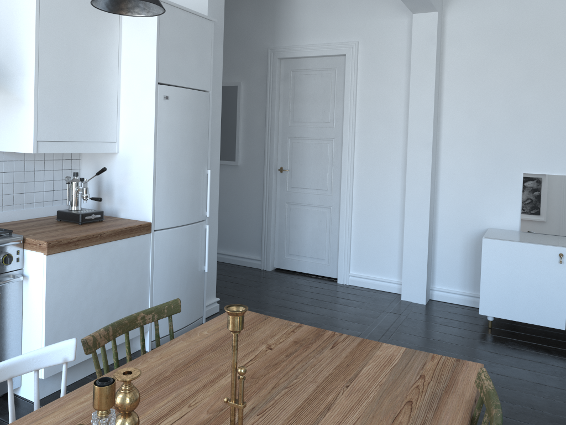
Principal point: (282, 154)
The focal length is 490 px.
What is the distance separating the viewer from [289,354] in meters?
1.70

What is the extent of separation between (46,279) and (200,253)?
131cm

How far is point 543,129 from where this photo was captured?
164 inches

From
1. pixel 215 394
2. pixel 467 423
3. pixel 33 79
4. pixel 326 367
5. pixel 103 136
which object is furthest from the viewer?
pixel 103 136

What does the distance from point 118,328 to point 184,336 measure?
257 mm

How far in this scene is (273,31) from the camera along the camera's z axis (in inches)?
212

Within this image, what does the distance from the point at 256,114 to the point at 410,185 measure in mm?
1931

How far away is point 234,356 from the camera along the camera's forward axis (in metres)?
0.97

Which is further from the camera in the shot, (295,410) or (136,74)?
(136,74)

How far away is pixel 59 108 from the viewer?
296cm

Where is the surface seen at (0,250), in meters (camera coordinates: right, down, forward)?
(-1.47, 0.50, 2.54)

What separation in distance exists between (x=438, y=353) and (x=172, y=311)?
2.30 m

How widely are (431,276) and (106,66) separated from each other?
3.40 metres

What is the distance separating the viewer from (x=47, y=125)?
2.89 meters

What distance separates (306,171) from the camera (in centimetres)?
527

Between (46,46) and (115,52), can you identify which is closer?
(46,46)

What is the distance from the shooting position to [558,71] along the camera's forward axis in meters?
4.10

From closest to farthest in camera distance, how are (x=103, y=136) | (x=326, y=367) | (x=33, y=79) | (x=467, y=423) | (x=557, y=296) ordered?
1. (x=467, y=423)
2. (x=326, y=367)
3. (x=33, y=79)
4. (x=103, y=136)
5. (x=557, y=296)

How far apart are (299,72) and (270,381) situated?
4.13 metres

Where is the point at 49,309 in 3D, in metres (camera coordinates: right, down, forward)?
(-1.25, 0.83, 2.60)

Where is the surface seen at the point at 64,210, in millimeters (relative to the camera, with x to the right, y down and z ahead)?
(-1429, 367, 3181)

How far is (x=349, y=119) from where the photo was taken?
4.95 meters
